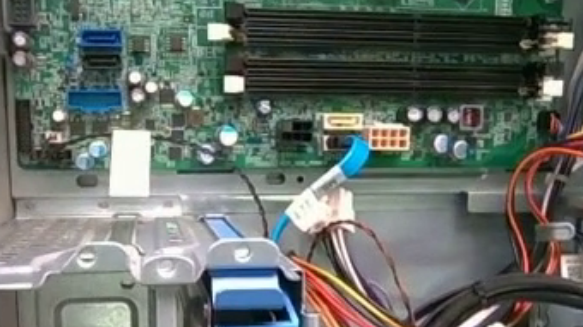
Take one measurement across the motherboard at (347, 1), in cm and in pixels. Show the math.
Actual span ≈ 24.4 cm
Endpoints: (6, 1), (559, 1)
Span in the image = 559 - 6 = 553 px
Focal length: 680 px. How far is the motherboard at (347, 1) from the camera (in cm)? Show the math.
Distance = focal length · actual span / span in the image = 680 · 24.4 / 553 = 30.0 cm
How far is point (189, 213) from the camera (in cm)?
30.6
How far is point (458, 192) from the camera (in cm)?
32.8
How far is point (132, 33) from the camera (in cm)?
28.4
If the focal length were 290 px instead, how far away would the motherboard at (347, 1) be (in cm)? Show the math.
Distance = focal length · actual span / span in the image = 290 · 24.4 / 553 = 12.8 cm
